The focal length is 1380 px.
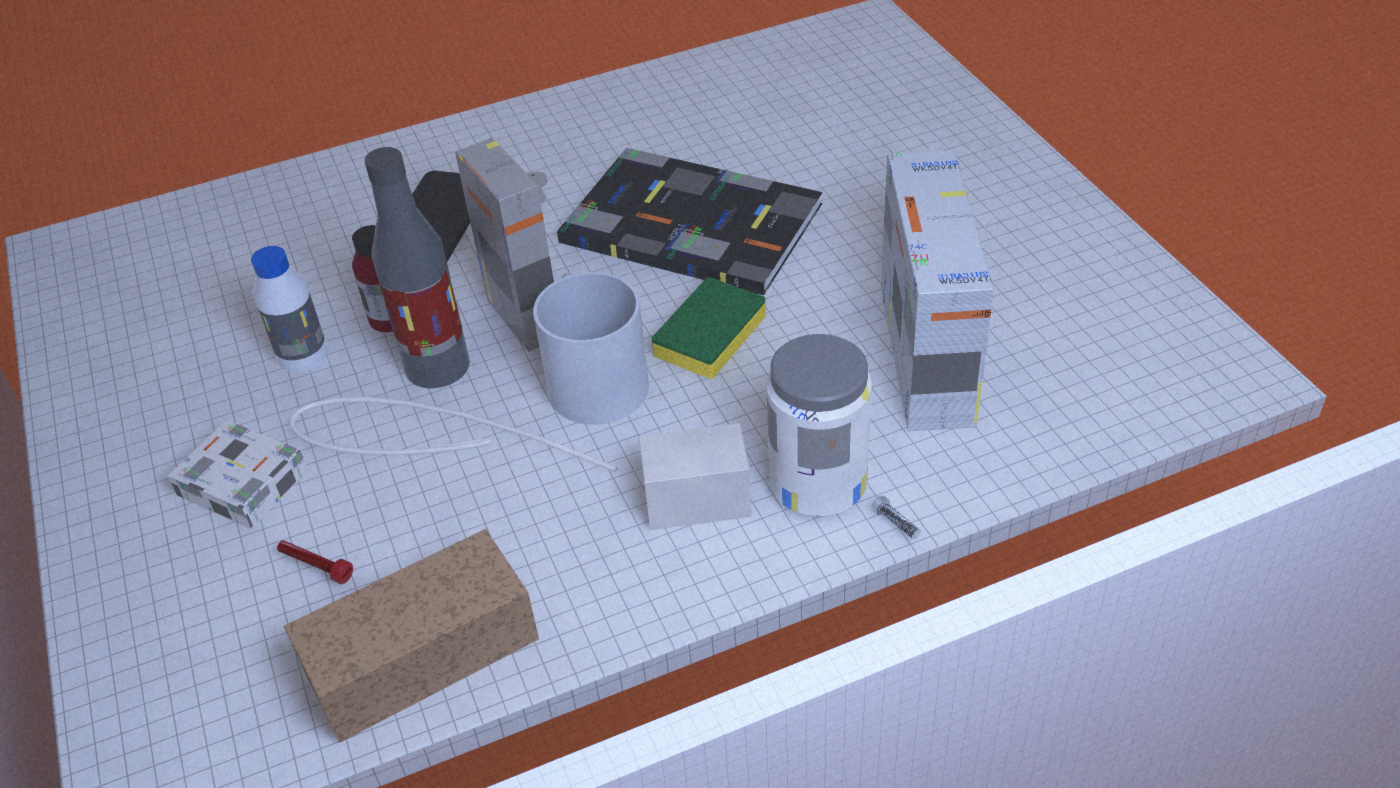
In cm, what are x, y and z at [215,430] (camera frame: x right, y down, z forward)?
(-41.7, 3.1, 118.6)

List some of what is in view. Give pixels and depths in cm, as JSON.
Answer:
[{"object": "bottle", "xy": [414, 279], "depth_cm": 115.8}, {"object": "mug", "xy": [596, 365], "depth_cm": 115.4}]

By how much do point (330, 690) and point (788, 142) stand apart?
0.800m

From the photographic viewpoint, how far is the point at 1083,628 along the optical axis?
2.248 ft

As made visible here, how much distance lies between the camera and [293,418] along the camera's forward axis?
1223 mm

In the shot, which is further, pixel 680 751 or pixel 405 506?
pixel 405 506

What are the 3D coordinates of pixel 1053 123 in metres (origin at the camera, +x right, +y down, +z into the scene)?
(0.718, -0.549, 2.796)

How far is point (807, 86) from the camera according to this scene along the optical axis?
1566 mm

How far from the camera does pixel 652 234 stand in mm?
1365

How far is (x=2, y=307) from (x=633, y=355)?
1.867 meters

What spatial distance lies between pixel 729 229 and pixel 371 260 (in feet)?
1.145

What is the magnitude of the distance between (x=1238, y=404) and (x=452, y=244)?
29.73 inches

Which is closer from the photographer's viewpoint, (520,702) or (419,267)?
(520,702)

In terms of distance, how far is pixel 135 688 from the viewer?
1.034 metres

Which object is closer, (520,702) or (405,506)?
(520,702)

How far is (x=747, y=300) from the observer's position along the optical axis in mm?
1272

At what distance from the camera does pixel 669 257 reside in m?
1.338

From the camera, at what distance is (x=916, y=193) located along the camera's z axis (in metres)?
1.158
